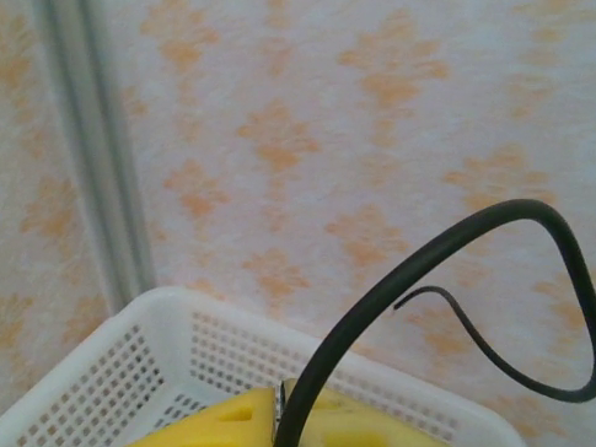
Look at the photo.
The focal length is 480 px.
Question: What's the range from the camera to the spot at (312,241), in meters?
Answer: 0.368 m

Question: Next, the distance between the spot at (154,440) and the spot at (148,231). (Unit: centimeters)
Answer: 39.3 cm

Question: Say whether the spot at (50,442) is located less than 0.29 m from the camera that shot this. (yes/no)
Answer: No

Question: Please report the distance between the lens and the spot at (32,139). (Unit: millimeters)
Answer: 338 mm

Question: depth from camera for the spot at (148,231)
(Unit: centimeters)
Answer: 44.2 cm

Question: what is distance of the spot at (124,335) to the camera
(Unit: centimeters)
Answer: 42.7 cm

